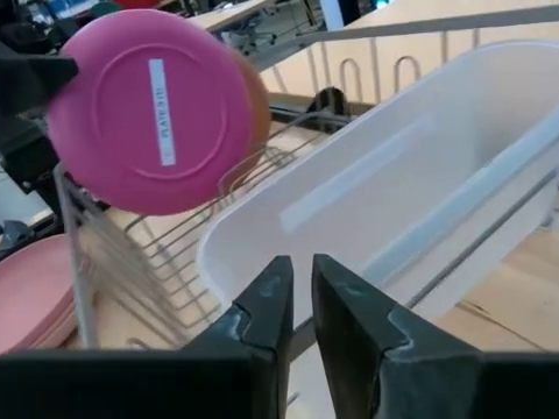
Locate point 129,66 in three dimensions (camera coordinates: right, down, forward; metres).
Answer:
(-0.123, -0.117, 0.304)

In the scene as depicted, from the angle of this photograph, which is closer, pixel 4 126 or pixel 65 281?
pixel 65 281

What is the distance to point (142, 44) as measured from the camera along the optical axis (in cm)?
30.2

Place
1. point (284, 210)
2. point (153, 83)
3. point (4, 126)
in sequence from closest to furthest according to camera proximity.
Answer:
point (284, 210)
point (153, 83)
point (4, 126)

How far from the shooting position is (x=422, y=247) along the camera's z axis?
122mm

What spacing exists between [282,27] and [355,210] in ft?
14.429

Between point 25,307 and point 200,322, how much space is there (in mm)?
230

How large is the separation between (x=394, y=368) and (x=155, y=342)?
0.315 meters

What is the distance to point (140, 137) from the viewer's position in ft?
1.044

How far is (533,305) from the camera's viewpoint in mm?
237

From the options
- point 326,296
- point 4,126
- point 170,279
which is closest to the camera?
point 326,296

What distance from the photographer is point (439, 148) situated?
0.211m

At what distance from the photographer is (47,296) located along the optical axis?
0.407 metres

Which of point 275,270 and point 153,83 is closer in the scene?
point 275,270

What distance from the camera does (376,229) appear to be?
7.99 inches

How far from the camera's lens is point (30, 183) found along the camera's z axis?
539 mm

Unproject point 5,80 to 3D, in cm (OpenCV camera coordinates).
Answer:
(-21.9, -10.3, 29.0)

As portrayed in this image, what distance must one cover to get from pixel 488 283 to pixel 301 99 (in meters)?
0.477

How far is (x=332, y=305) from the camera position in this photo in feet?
0.270

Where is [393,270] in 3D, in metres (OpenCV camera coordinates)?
(0.035, 0.019, 0.119)

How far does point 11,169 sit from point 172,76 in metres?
0.357

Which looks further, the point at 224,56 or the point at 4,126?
the point at 4,126

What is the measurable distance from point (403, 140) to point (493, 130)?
0.063m
